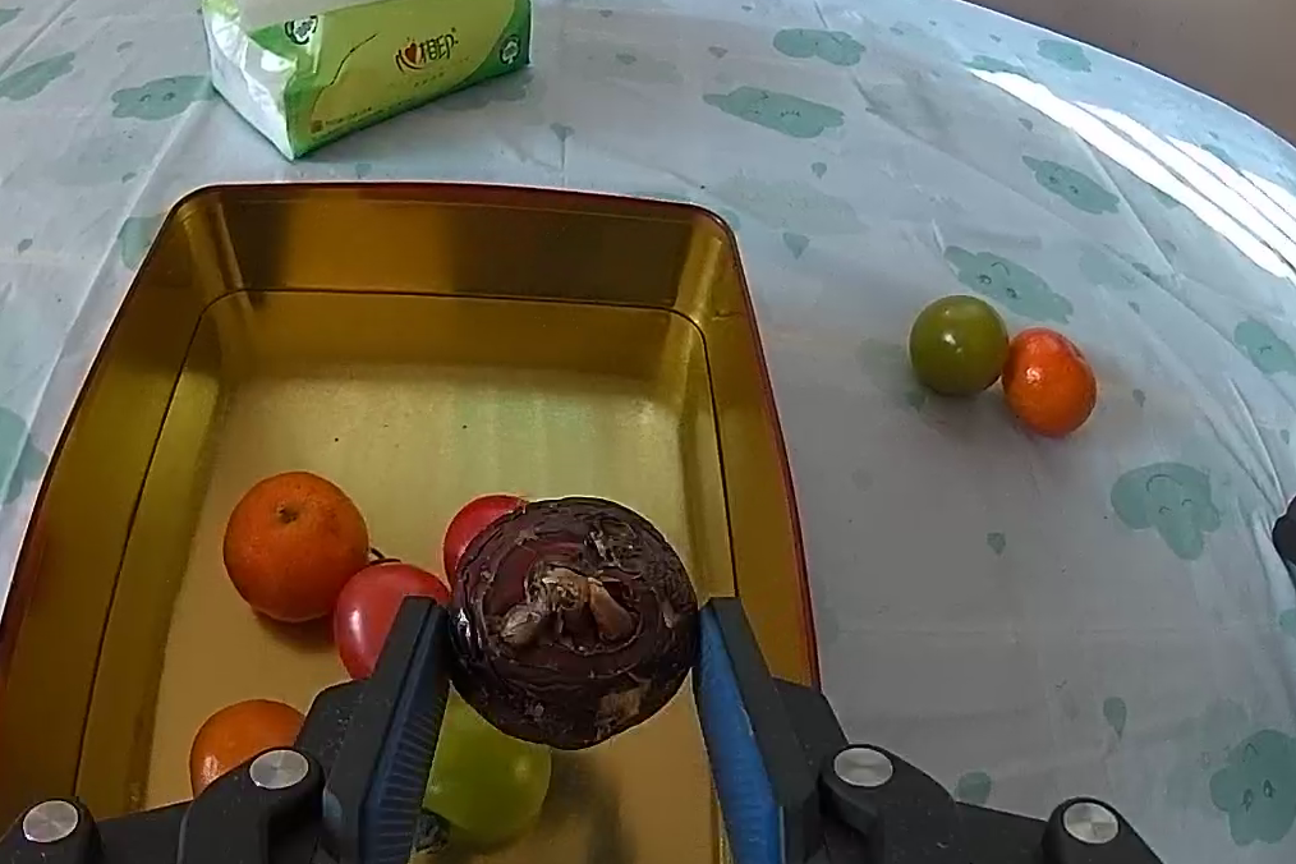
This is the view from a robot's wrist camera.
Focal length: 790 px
> Give your best guess for how wide the dark brown wrinkled fruit at (573,617) is.
35 millimetres
> Which is nearer to us in this shot, the dark brown wrinkled fruit at (573,617) or the gold tin tray?
the dark brown wrinkled fruit
> What is the distance between the green tissue pack at (367,49) and the green fruit at (487,782), measured point to point?
279 millimetres
